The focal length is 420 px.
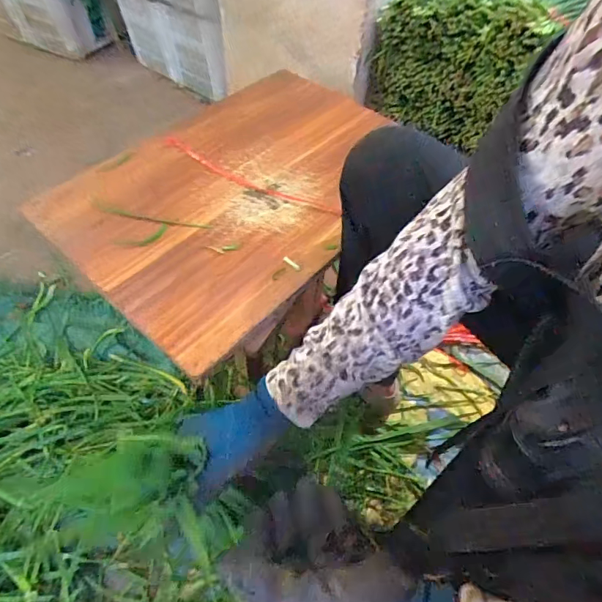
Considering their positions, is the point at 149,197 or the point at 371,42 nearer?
the point at 149,197

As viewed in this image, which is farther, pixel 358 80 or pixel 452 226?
pixel 358 80

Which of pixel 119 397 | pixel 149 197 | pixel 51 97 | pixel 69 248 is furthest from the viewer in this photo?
pixel 51 97

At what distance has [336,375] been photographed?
1.201ft

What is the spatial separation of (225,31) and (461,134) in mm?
590

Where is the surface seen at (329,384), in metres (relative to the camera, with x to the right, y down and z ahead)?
(0.025, 0.074, 0.370)

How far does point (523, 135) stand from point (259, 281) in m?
0.34

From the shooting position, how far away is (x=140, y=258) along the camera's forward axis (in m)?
0.54

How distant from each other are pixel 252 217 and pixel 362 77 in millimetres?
453

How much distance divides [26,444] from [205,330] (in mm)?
364

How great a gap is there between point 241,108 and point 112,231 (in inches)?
12.56

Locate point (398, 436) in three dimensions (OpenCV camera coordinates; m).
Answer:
(0.159, 0.222, 0.682)

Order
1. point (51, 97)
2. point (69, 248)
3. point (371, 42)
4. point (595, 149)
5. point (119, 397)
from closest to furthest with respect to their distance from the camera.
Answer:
point (595, 149) → point (69, 248) → point (119, 397) → point (371, 42) → point (51, 97)

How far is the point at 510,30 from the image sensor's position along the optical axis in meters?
0.69

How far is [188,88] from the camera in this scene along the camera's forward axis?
1180mm

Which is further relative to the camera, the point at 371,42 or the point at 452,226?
the point at 371,42

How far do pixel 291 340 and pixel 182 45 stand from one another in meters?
0.84

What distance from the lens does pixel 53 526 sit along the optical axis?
0.55 meters

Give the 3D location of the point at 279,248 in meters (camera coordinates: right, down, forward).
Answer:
(-0.029, -0.069, 0.552)

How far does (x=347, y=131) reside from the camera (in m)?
0.69

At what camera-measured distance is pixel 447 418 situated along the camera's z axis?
0.71 metres

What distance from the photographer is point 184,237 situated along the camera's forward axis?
550mm

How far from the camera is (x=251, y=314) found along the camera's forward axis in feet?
1.61
